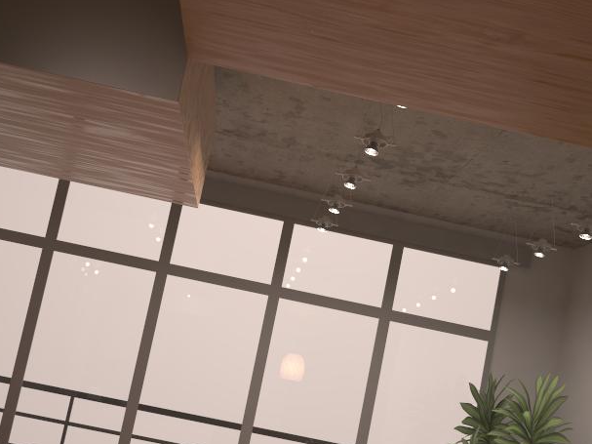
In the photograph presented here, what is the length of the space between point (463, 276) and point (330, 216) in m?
1.34

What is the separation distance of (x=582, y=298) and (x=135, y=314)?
394 centimetres

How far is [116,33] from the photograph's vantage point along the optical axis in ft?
11.2

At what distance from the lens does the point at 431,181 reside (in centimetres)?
670

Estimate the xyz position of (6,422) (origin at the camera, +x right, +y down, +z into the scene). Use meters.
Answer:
(-2.50, 1.72, 7.31)

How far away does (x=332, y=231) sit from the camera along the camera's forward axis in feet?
25.7

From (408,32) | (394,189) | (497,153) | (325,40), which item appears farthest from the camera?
(394,189)

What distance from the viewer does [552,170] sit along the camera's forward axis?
19.1ft

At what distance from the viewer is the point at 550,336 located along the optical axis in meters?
7.82

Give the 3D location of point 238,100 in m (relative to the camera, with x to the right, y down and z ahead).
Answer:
(-0.38, -0.80, 5.72)

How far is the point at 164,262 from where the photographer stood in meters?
7.66

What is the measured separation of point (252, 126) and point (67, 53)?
292cm

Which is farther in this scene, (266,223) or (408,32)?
(266,223)

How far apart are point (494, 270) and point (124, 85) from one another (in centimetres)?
524

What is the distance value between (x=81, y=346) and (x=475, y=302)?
3552 millimetres

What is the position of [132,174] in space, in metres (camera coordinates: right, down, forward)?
(-0.92, -0.27, 4.87)

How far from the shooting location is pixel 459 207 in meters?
7.32

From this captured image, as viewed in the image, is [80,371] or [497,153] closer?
[497,153]

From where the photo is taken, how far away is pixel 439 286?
7.82 metres

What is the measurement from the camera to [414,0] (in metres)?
2.56

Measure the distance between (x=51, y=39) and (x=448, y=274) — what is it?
17.0 ft

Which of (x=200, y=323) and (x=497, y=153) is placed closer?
(x=497, y=153)

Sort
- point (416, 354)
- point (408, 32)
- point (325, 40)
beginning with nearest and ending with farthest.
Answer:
point (408, 32) < point (325, 40) < point (416, 354)
